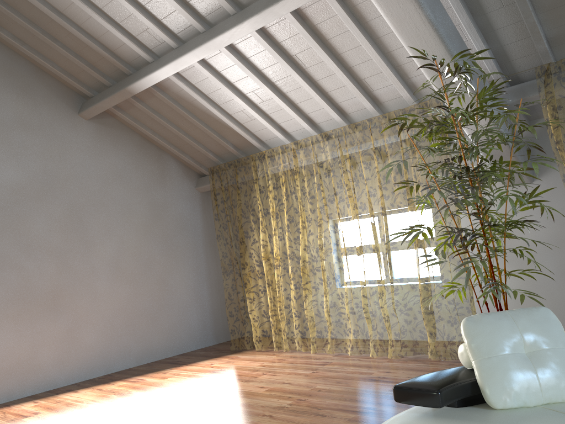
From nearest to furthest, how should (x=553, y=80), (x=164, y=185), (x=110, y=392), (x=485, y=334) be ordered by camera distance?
(x=485, y=334)
(x=110, y=392)
(x=164, y=185)
(x=553, y=80)

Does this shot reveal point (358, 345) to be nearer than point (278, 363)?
No

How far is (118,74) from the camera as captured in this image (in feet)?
18.8

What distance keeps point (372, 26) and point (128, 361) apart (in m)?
4.87

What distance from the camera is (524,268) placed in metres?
5.14

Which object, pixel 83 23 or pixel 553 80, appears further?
pixel 553 80

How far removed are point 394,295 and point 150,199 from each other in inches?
322

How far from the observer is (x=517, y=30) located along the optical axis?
4.13 meters

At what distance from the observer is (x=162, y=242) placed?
22.5ft

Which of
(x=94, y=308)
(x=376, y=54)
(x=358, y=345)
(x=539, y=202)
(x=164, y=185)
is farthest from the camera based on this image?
(x=358, y=345)

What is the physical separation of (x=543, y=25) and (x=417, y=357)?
129 inches

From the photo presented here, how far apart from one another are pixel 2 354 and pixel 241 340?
11.9 meters

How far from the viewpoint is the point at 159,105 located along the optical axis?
613 cm

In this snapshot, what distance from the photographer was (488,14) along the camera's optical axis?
13.3ft

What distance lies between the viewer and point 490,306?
17.6 ft

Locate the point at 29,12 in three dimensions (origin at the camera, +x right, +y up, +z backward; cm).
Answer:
(-262, 207, -507)

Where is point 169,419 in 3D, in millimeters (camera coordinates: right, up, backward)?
(-896, -1645, -3884)

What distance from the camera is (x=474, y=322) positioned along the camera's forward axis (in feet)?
7.81

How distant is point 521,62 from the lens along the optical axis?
4.43 metres

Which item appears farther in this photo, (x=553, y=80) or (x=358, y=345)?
(x=358, y=345)

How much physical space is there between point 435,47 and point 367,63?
114cm

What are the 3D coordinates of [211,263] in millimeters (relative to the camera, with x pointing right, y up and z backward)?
(-1087, -782, -7498)

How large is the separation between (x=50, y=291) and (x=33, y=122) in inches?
78.1
